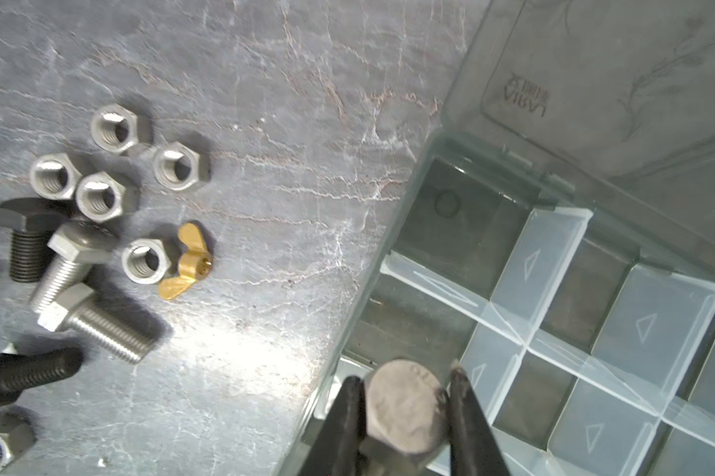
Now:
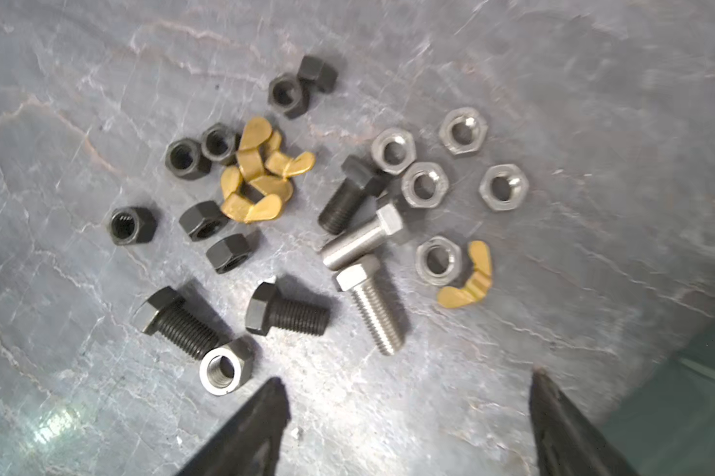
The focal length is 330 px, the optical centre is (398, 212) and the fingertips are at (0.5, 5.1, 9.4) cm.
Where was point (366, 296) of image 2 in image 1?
[87, 324]
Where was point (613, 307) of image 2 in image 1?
[328, 227]
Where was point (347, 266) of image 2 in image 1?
[46, 308]
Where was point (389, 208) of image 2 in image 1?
[58, 238]
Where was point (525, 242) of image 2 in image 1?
[232, 205]
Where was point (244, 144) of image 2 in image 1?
out of view
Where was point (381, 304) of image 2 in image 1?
[111, 322]
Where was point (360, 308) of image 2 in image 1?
[91, 336]
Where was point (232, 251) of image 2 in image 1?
out of view
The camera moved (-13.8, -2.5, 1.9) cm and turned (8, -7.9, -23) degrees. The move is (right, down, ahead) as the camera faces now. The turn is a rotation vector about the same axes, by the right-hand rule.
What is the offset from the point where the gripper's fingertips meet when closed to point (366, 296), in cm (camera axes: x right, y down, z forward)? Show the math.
In image 1: (87, 324)
Lens distortion: small
With the camera's turn undone = (87, 324) rotated by (-8, 7.9, 23) degrees = (131, 246)
Parallax in x = 131 - 366 = -235 px
Pixels from centre = 131 - 398 = -267 px
Depth = (focal length * move right - pixels from centre * move ahead) / parallax = (330 * (-13.8) - (-267) * 1.9) / (-235) = (-4554 - (-507.3)) / (-235) = -4046.7 / (-235) = 17.2 cm
Right of the camera: about -1.7 cm
Down from the camera: about 4.1 cm
From the fingertips = (right, down, depth) - fingertips = (-1.7, 4.1, 17.2) - (0.5, 5.1, 9.4) = (-2.2, -1.0, 7.8) cm
Between the fingers? no
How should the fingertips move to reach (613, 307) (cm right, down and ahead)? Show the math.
In image 1: (328, 227)
Lens distortion: small
With the camera's turn undone = (328, 227) rotated by (-8, 7.9, 23) degrees = (363, 252)
Parallax in x = 363 - 613 = -250 px
Pixels from centre = 363 - 398 = -35 px
Depth = (focal length * move right - pixels from centre * move ahead) / parallax = (330 * (-13.8) - (-35) * 1.9) / (-250) = (-4554 - (-66.5)) / (-250) = -4487.5 / (-250) = 17.9 cm
Right of the camera: about 11.7 cm
Down from the camera: about 4.8 cm
From the fingertips = (right, down, depth) - fingertips = (11.7, 4.8, 17.9) - (0.5, 5.1, 9.4) = (11.2, -0.3, 8.5) cm
Between the fingers? no
